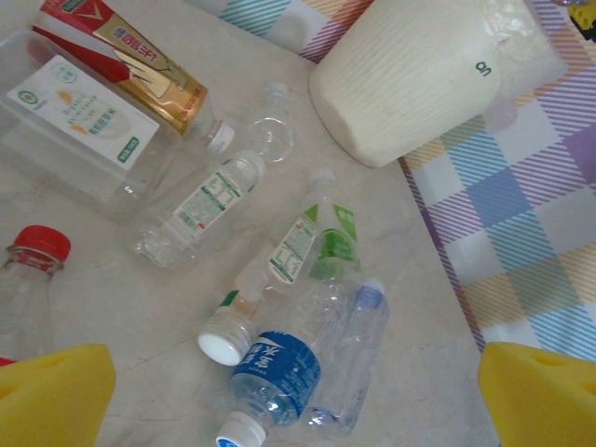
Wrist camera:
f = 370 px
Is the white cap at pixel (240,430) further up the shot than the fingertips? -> no
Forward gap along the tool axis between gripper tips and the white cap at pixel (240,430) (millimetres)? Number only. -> 98
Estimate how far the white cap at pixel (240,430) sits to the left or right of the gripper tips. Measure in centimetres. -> left by 3.7
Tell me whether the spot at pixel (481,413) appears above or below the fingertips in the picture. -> below
